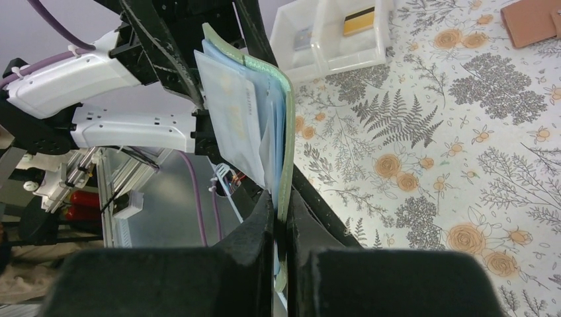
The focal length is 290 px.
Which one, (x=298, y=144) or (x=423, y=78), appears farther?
(x=298, y=144)

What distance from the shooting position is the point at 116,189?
3.144 feet

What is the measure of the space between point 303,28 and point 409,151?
1.327 feet

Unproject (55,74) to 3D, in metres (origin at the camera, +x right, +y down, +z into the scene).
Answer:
(-0.298, -0.114, 0.369)

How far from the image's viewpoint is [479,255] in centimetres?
34.4

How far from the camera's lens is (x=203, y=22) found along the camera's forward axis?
0.859ft

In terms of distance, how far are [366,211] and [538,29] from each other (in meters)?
0.341

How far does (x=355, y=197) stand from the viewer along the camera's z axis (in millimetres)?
463

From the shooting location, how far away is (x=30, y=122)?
40.7 centimetres

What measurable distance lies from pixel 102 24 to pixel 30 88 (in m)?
0.320

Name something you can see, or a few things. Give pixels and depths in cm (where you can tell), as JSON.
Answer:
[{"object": "yellow-orange credit card", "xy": [360, 20], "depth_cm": 58.4}, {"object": "green cover", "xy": [286, 131]}, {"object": "white bin", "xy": [311, 63]}]

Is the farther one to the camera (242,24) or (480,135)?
(480,135)

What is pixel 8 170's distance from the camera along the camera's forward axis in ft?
2.234

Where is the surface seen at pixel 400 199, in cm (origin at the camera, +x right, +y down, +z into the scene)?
(17.3, 5.6, 42.0)

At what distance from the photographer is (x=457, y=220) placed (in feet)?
1.215

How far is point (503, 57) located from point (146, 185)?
879mm

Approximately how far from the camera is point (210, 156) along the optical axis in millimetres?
544
